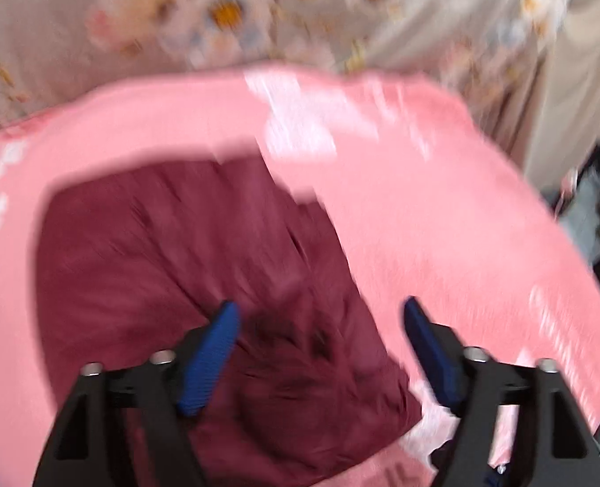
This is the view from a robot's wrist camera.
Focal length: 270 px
> I'd like the distance from the camera to the surface at column 240, row 144. Report lengths in mm. Answer in JSON.
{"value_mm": 369}
> Between the surface at column 521, row 390 and the surface at column 506, row 272, which is further from where the shot was taken? Answer in JSON.
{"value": "surface at column 506, row 272"}
> which is nearer, the surface at column 410, row 107 or the surface at column 269, row 27
Answer in JSON.
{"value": "surface at column 269, row 27"}
